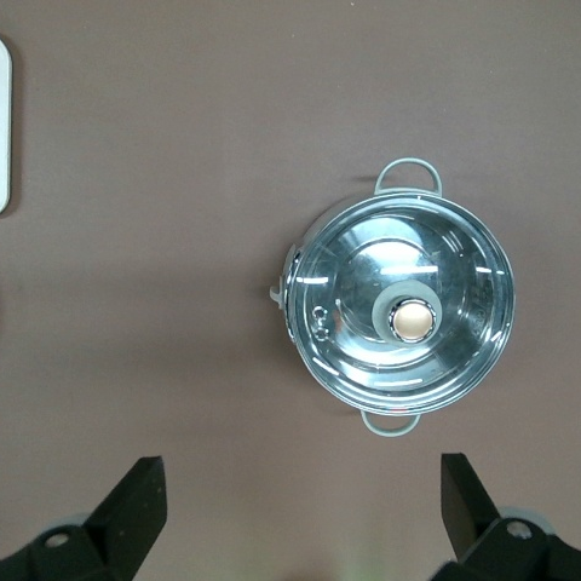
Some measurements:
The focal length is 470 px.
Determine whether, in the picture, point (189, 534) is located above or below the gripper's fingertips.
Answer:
below
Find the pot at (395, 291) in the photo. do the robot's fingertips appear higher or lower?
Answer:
lower
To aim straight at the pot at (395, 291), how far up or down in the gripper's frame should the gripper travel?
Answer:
up 2.6 cm
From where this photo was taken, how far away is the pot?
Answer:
around 46.5 cm
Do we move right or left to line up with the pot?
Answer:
right
